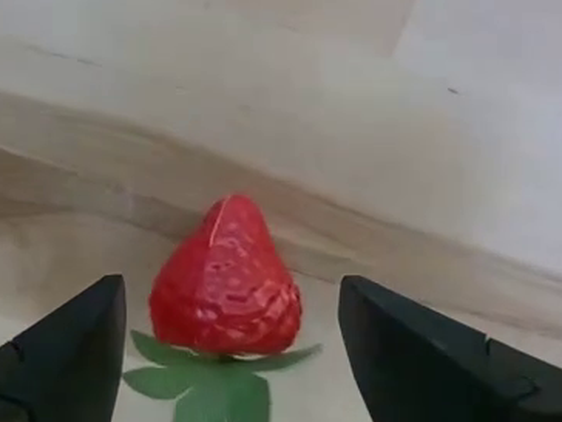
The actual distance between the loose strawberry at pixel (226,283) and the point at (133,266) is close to 3.4 centimeters.
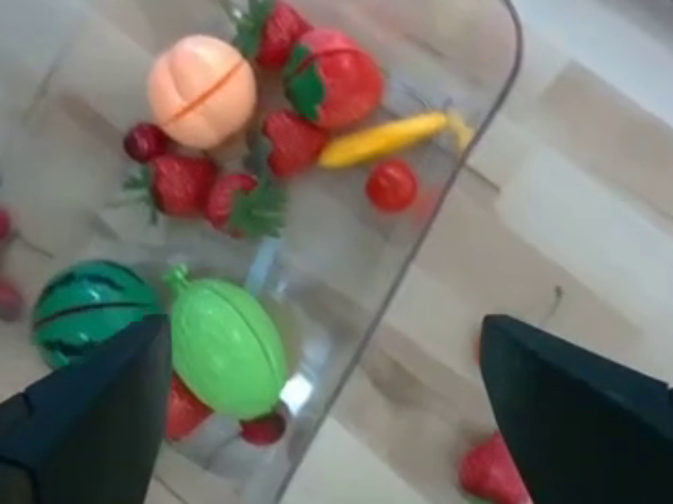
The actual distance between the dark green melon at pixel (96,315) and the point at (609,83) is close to 27.3 centimeters.
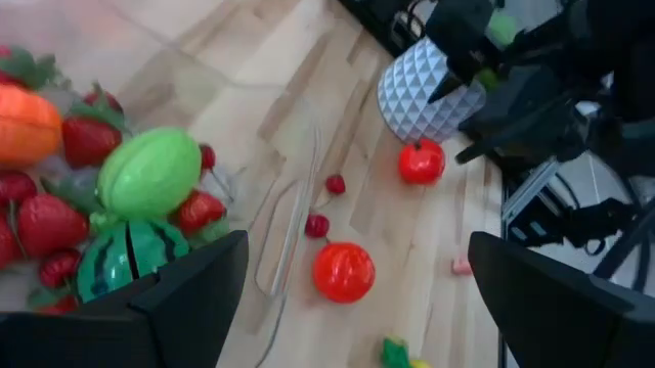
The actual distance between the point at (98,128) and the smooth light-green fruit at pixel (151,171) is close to 4.5 centimeters.
